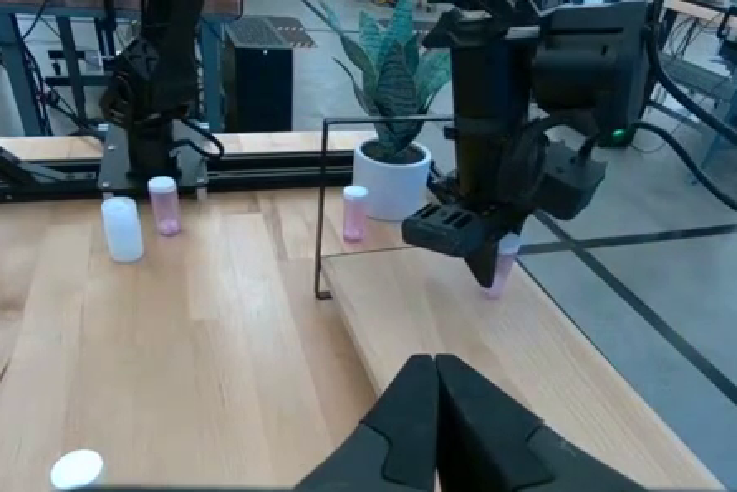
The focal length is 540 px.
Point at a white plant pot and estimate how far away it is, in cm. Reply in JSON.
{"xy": [396, 181], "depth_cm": 65.8}
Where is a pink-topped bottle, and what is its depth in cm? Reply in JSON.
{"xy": [499, 284], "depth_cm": 50.0}
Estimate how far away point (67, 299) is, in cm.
50.5
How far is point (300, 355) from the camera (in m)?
0.479
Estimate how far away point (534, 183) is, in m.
0.397
